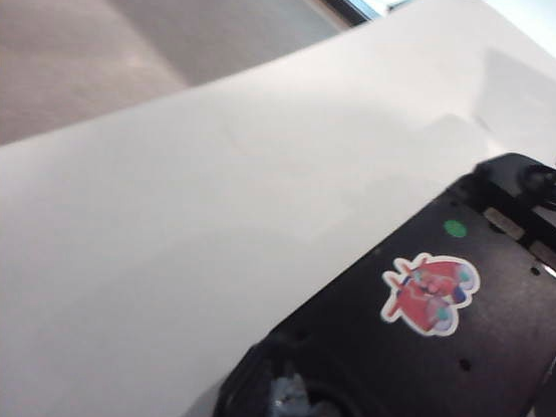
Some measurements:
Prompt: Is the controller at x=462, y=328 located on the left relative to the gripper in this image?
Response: No

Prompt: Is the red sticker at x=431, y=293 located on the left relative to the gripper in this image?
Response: No

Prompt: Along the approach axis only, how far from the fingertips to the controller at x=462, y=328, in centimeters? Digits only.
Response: 6.8

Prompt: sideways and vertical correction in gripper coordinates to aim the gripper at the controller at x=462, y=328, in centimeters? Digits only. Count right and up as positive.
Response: [6.4, -5.2]

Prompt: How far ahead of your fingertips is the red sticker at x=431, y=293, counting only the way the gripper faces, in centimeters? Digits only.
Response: 7.8

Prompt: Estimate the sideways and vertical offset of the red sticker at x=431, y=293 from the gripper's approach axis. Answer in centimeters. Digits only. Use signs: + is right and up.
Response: [5.3, -4.4]

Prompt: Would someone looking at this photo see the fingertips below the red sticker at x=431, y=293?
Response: Yes

